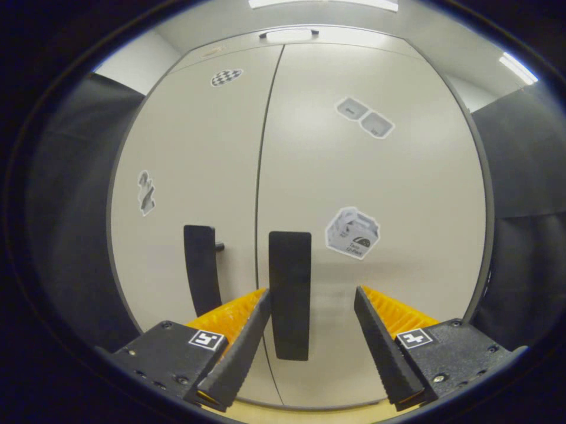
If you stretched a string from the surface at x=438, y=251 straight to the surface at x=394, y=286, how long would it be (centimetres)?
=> It's about 5.8 cm.
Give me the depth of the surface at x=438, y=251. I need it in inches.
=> 5.0 in, roughly.
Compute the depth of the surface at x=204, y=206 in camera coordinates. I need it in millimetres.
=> The surface at x=204, y=206 sits about 166 mm away.
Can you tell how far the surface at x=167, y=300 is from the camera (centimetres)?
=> Maybe 16.9 cm.
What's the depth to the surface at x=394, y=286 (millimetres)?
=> 133 mm from the camera.
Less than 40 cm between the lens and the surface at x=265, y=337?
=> Yes
